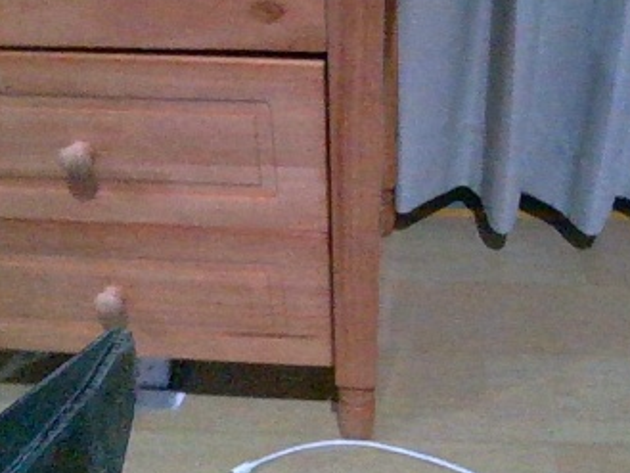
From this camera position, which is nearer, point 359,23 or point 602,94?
point 359,23

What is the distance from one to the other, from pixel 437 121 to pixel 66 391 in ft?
2.939

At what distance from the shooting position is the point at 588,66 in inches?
34.85

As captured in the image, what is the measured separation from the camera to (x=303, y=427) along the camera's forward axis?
2.603 ft

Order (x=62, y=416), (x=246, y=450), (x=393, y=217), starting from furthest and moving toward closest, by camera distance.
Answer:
(x=393, y=217) > (x=246, y=450) > (x=62, y=416)

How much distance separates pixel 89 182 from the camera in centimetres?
61.2

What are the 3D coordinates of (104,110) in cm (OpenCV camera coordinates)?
(-15.6, -9.5, 57.9)

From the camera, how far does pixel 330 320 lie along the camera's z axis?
2.258 feet

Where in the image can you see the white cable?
[418, 456]

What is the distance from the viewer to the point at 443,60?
0.901 m

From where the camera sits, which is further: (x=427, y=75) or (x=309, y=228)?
(x=427, y=75)

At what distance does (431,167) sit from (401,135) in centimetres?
6.4

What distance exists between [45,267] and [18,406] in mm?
612

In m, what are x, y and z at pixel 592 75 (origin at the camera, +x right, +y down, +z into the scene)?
(0.338, -0.195, 0.891)

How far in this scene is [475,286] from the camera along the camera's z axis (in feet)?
3.193

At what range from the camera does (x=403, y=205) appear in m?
1.023

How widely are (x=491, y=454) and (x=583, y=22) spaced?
0.496 m

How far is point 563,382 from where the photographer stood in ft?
2.739
